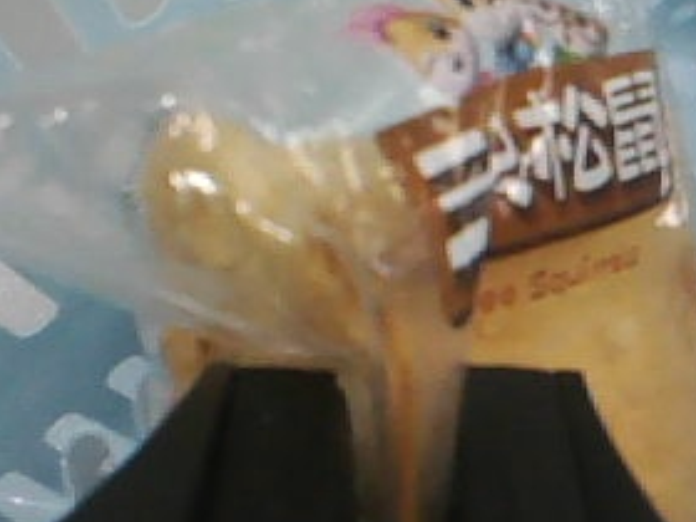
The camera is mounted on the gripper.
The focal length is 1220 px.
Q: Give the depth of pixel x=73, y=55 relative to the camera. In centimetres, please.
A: 21.6 centimetres from the camera.
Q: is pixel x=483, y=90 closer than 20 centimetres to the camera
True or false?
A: True.
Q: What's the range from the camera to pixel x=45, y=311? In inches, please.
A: I'd estimate 11.3 inches.
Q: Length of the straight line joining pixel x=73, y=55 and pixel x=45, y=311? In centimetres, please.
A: They're about 8.8 centimetres apart.
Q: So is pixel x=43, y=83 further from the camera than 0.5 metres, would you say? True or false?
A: False.
